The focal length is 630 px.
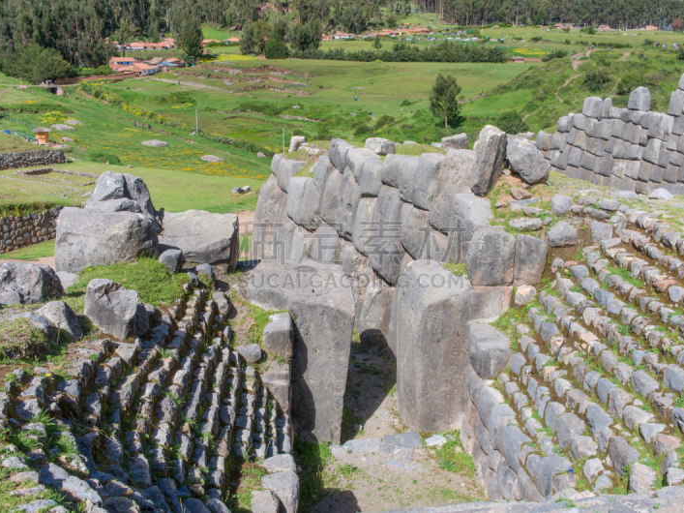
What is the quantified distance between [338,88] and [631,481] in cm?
6639

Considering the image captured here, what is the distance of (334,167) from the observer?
15613 mm

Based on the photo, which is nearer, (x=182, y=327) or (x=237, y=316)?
(x=182, y=327)

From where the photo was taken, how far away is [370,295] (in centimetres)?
1390

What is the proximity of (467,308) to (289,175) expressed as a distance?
919 centimetres

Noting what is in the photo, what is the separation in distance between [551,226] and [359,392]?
4.74 metres

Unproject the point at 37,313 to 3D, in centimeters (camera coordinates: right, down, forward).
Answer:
(-319, 59, 666)

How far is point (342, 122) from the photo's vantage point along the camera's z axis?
159 feet

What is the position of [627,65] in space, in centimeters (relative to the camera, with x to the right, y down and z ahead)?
(1317, -882, 2902)

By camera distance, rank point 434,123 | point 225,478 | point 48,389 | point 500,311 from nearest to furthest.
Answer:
point 48,389 < point 225,478 < point 500,311 < point 434,123

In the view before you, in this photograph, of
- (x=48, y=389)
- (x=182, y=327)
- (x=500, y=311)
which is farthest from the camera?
(x=500, y=311)

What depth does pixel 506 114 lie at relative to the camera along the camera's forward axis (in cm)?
3336

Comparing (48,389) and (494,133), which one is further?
(494,133)

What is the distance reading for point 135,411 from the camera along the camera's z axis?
608 cm

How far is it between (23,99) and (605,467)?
188 feet

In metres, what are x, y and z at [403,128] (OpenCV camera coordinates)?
(3.90, -8.08, 39.80)

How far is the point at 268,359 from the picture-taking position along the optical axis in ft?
31.1

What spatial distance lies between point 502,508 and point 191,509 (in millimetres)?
2675

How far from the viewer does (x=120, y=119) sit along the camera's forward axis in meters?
52.2

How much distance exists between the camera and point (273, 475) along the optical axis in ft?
22.5

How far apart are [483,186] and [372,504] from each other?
5.35m

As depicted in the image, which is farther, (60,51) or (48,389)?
(60,51)

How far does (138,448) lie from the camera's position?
552 cm
